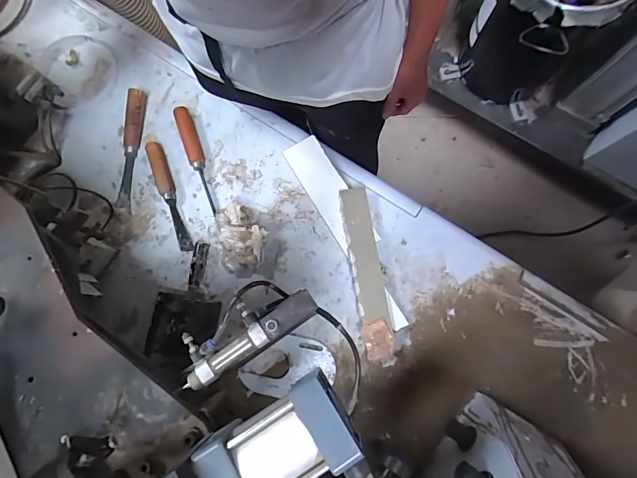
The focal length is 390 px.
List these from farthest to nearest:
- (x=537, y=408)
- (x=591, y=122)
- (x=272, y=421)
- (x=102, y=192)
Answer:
1. (x=591, y=122)
2. (x=102, y=192)
3. (x=537, y=408)
4. (x=272, y=421)

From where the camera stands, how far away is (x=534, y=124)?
3.831 ft

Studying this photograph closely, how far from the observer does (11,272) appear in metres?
0.42

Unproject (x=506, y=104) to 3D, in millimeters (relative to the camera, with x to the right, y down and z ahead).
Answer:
(578, -415, 1187)

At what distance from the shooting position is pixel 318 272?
2.387 feet

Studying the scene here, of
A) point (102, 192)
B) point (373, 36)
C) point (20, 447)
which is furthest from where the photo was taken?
point (102, 192)

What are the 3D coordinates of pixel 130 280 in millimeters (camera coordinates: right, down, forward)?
(-358, 78, 736)

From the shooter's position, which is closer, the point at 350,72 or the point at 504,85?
the point at 350,72

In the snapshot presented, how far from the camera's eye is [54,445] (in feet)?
1.26

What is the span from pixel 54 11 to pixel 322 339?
2.977 feet

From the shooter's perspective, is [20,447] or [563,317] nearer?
[20,447]

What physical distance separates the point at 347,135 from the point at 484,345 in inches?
17.88

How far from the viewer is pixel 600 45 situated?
102.9 cm

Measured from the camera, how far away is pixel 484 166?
4.554ft

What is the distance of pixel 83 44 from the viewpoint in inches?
32.43

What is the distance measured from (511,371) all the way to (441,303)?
0.17 metres

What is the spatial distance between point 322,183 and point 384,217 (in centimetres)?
13.7

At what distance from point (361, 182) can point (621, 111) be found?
784mm

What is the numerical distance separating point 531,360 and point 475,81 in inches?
35.70

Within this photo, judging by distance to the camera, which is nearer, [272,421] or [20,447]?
[272,421]

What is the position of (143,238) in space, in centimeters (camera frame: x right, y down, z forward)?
(-34.0, 0.0, 75.2)

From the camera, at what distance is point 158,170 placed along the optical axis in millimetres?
738

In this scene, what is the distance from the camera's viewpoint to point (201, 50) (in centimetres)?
52.5
